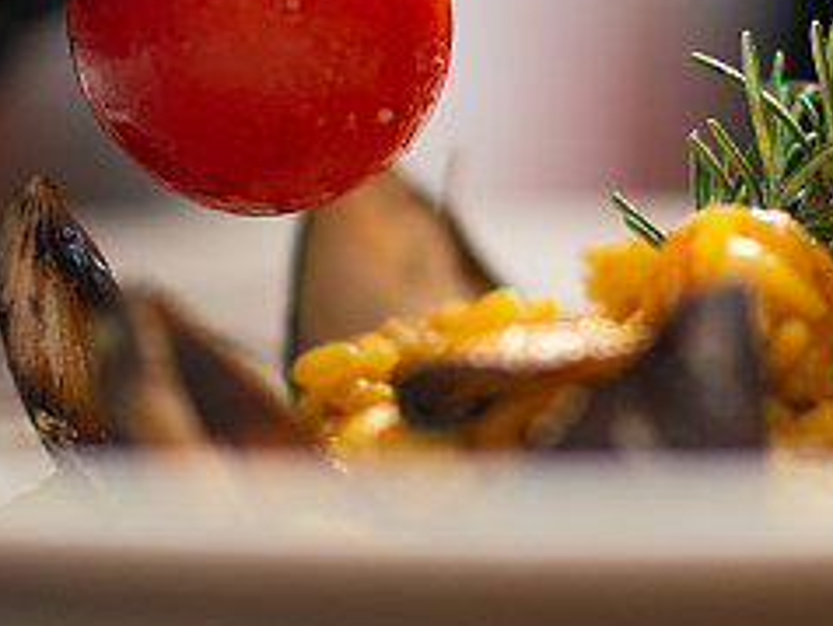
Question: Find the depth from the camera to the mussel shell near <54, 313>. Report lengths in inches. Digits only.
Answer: 17.2

